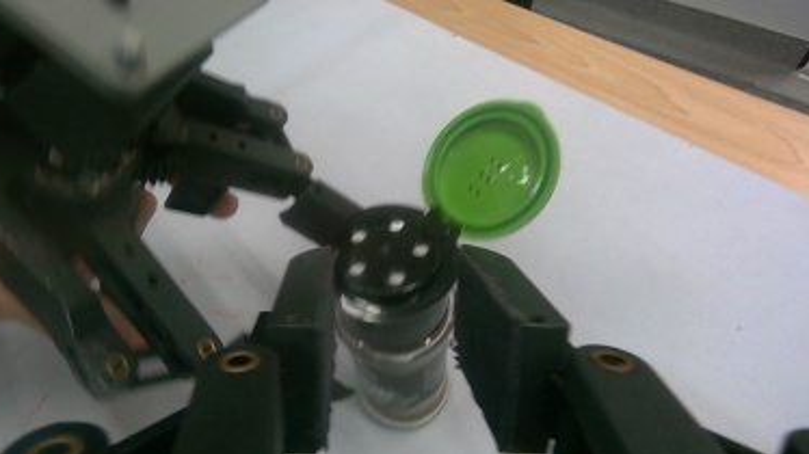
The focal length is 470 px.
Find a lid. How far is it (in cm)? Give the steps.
Location: (494, 161)
Opposite edges: (446, 215), (544, 117)
Span in the image = √((544 − 446)² + (215 − 117)²) = 139 px
Real span ≈ 3.7 cm
Distance from the camera = focal length × real span / span in the image = 470 × 3.7 / 139 = 12.5 cm
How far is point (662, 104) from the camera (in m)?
0.329
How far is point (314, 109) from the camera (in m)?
0.348
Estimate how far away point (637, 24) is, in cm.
133.3
